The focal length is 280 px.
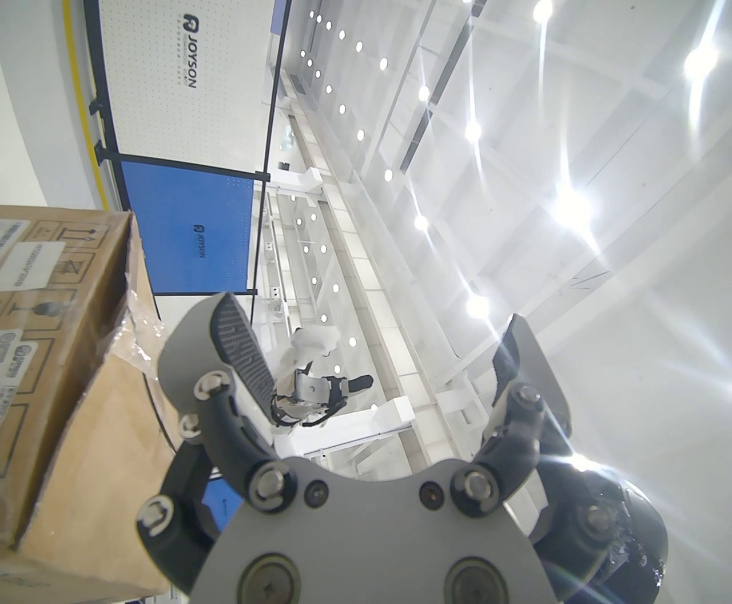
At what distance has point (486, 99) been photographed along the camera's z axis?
15.075 feet

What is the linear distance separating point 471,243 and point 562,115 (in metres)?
2.265

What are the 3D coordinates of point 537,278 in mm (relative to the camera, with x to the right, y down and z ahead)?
(2529, -359, 4201)

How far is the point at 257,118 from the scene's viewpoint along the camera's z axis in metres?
1.902

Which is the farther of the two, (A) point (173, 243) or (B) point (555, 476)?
(A) point (173, 243)

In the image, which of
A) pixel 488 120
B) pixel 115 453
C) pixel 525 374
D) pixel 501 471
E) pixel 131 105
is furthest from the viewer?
pixel 488 120

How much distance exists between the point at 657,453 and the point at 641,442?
0.668 ft

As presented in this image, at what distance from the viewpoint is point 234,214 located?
2.358m

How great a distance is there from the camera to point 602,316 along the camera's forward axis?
355.6cm

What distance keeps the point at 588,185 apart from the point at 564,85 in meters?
1.494

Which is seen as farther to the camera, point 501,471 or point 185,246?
point 185,246

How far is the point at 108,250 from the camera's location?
7.51 inches

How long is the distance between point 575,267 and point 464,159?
2.724m

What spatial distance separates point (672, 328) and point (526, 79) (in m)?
4.069

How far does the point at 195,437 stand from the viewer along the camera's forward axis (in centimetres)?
7.5

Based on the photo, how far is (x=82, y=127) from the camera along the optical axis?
1.525 meters

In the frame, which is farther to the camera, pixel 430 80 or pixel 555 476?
pixel 430 80

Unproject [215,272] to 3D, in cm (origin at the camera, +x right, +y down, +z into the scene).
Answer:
(-163.3, -29.8, 275.9)

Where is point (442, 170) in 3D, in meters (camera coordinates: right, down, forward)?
(1.358, -2.626, 5.447)

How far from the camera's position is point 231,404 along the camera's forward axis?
77 millimetres

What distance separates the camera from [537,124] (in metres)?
4.000

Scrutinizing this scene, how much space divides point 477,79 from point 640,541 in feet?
20.480

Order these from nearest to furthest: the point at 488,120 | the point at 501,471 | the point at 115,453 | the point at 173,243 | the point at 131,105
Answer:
1. the point at 501,471
2. the point at 115,453
3. the point at 131,105
4. the point at 173,243
5. the point at 488,120
